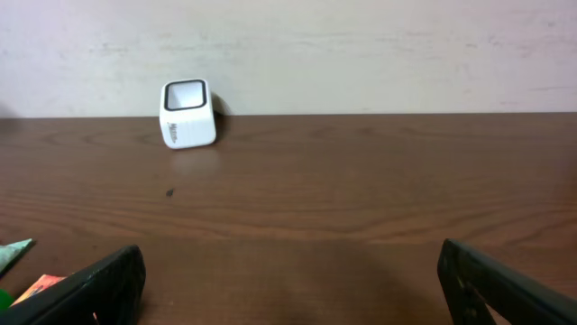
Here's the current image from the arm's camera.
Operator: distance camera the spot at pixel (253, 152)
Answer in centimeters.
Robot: About 48.6 centimeters.
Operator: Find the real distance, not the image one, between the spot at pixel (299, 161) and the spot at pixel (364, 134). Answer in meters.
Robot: About 0.144 meters.
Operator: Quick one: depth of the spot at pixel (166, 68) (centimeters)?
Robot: About 58.6 centimeters.
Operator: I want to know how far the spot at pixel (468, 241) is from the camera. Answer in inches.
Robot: About 12.0 inches.
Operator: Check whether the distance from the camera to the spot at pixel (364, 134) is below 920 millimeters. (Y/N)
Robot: Y.
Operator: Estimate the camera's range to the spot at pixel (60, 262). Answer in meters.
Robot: About 0.306 meters.
